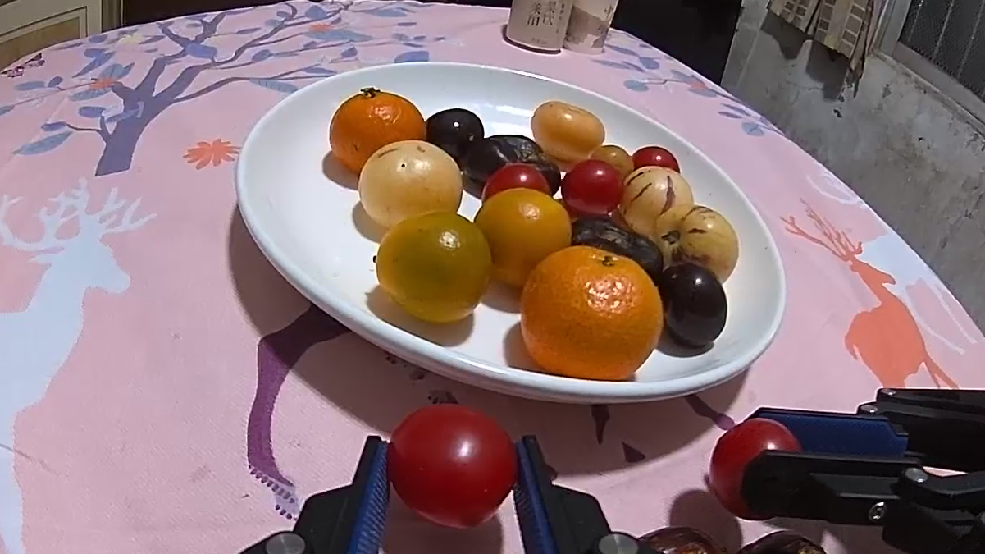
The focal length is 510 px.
Which is the far one, the red tomato seen at column 449, row 482 or the paper cup seen at column 593, row 18?
Answer:
the paper cup
Find the distance between the drink can seen at column 541, row 10 and the camera. (in cm)
Answer:
45.3 cm
To pick up the red tomato seen at column 449, row 482, how wide is it across, in cm?
Answer:
3.0 cm
